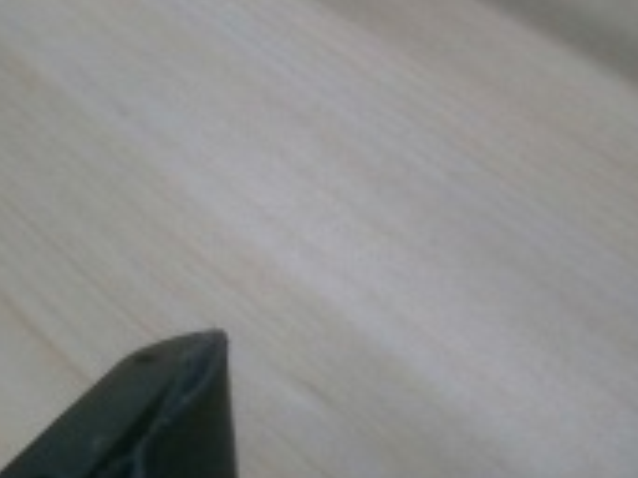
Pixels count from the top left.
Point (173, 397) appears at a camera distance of 8.1 cm.
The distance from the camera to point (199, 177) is 15.7 cm.
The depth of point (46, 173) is 16.3 cm.
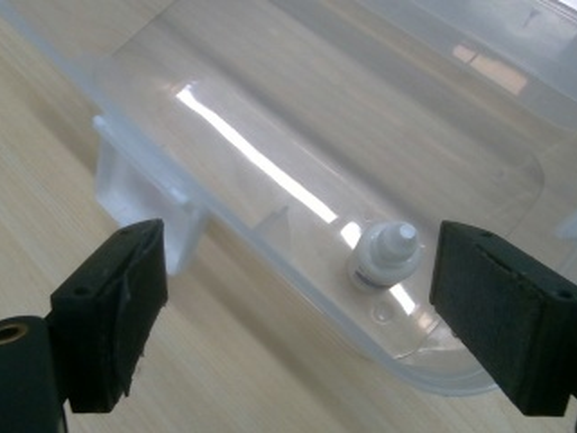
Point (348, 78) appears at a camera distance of 28.9 cm.
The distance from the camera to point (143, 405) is 22.2 cm.
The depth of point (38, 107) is 28.8 cm.
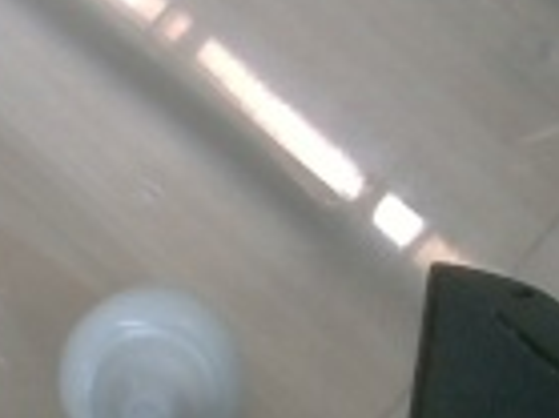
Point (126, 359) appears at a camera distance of 19.3 cm.
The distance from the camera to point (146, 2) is 19.9 cm.
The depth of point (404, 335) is 20.4 cm.
